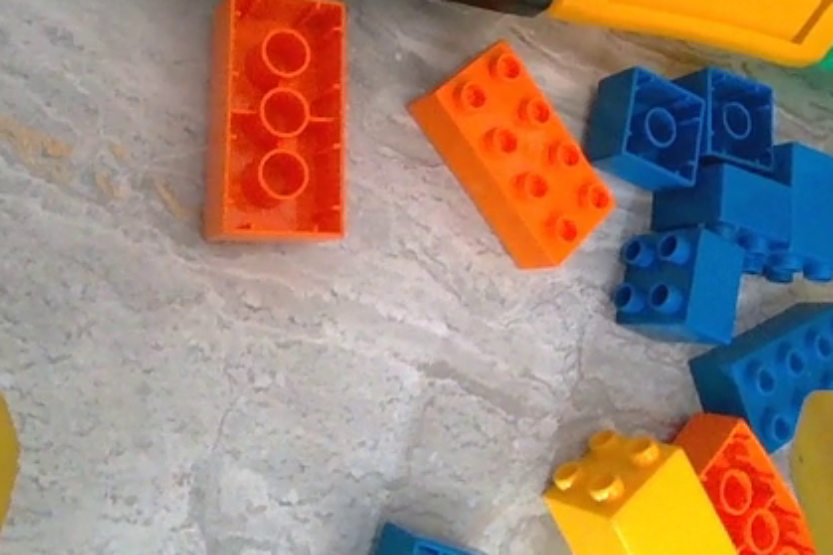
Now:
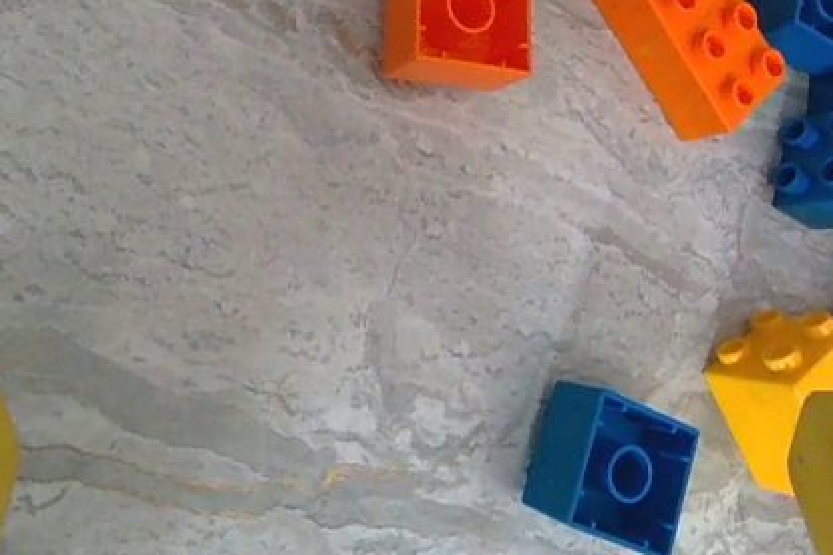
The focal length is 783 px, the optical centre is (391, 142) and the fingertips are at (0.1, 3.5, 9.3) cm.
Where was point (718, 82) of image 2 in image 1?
[542, 220]
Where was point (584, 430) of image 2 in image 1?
out of view
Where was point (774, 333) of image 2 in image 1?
[604, 457]
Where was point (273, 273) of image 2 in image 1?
[93, 441]
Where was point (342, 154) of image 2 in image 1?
[167, 316]
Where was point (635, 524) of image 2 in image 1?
out of view
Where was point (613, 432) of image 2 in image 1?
out of view
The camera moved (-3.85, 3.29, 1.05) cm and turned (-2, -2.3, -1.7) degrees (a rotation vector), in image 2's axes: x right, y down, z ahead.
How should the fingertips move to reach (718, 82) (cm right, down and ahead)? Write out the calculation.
In image 1: (542, 220)
Lens distortion: small
With the camera's turn undone = (542, 220) rotated by (2, 2.3, 1.7) degrees = (572, 198)
Shift in x = 572 - 718 = -146 px
Pixels from centre = 572 - 391 = 181 px
Depth = (focal length · move right - pixels from centre · move ahead) / shift = (783 · (-3.85) - 181 · 1.05) / (-146) = (-3014.55 - 190.05) / (-146) = -3204.6 / (-146) = 21.9 cm
Right of the camera = (x - centre x) · depth / focal length = (718 - 391) · 21.9 / 783 = 9.1 cm
Down from the camera = (y - centre y) · depth / focal length = (82 - 142) · 21.9 / 783 = -1.7 cm
Offset = (right, down, depth) - fingertips = (9.1, -1.7, 21.9) - (0.1, 3.5, 9.3) = (9.0, -5.2, 12.6) cm
Between the fingers? no
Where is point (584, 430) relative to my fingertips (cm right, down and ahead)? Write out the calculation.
In image 1: out of view, so can't triangulate
Estimated depth ≈ 18.2 cm
Right of the camera = (x - centre x) · depth / focal length = (584 - 391) · 18.2 / 783 = 4.5 cm
Down from the camera = (y - centre y) · depth / focal length = (430 - 142) · 18.2 / 783 = 6.7 cm
Offset = (right, down, depth) - fingertips = (4.5, 6.7, 18.2) - (0.1, 3.5, 9.3) = (4.4, 3.2, 8.9) cm
Between the fingers? no
